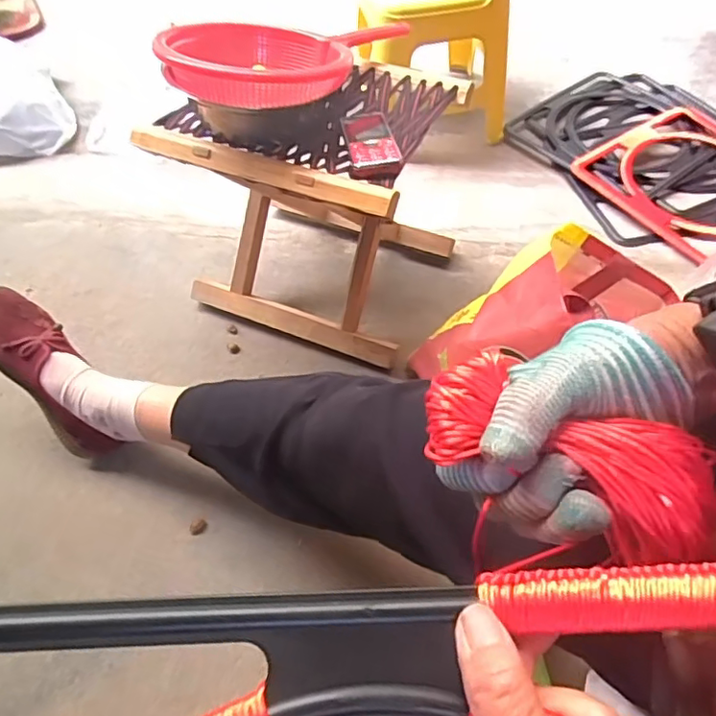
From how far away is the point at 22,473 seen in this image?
0.772 meters

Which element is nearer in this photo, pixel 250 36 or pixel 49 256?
pixel 250 36

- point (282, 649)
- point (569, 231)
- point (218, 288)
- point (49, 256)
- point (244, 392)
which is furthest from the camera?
point (49, 256)

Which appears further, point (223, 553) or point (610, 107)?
point (610, 107)

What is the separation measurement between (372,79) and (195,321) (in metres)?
0.443

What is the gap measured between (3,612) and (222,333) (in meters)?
0.711

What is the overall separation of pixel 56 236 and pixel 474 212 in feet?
2.550

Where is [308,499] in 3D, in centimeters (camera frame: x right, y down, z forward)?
(-4.6, 13.3, 55.0)

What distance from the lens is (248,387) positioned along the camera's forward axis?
0.626 meters

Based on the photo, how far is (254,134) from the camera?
0.676 meters

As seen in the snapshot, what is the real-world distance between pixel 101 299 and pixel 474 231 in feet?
2.102

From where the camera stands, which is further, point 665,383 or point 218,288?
point 218,288

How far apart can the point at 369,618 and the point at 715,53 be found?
1540mm

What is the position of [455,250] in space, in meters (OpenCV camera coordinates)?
(0.169, -0.187, 1.015)

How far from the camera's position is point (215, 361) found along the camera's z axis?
2.915ft

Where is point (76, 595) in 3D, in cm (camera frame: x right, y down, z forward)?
(-34.3, 28.9, 71.2)

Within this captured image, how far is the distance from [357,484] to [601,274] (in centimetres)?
41.8

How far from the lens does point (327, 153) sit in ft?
2.273

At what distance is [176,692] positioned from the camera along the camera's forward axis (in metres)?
0.638

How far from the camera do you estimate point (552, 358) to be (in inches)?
10.55

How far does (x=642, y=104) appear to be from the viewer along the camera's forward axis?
1.239 metres

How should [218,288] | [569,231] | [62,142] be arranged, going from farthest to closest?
1. [62,142]
2. [218,288]
3. [569,231]

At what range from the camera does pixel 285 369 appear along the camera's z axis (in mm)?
885
